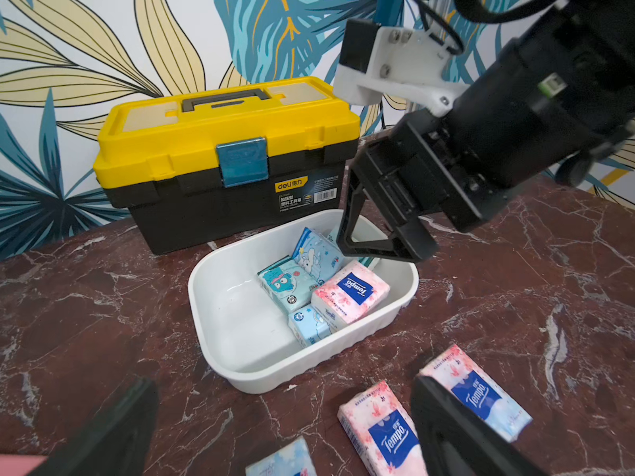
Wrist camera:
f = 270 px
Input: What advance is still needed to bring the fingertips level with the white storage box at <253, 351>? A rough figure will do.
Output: 16 cm
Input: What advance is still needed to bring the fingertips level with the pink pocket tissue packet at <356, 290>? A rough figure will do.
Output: 17 cm
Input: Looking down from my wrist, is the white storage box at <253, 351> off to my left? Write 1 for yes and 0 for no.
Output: 1
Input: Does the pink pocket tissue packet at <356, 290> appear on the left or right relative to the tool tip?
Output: right
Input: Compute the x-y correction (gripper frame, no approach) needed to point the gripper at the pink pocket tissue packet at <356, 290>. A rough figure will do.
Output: right by 8 cm, down by 9 cm
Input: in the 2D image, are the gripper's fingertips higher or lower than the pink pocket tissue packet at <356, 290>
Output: lower
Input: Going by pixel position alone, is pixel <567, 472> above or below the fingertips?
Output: below
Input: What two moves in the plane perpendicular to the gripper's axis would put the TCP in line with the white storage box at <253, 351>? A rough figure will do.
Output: left by 3 cm, down by 16 cm
